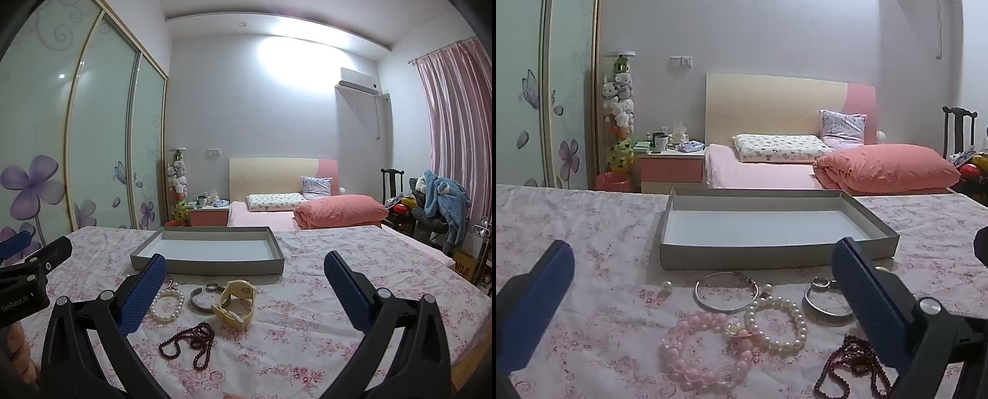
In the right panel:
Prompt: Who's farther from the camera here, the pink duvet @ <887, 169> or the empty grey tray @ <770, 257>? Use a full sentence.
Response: Looking at the pink duvet @ <887, 169> and the empty grey tray @ <770, 257>, the one further back is the pink duvet.

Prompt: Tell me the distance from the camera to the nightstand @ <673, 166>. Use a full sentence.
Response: From the lens, the nightstand @ <673, 166> is about 2.10 m away.

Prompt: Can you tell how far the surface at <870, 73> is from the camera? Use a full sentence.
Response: By my estimate, the surface at <870, 73> is 2.45 m from the camera.

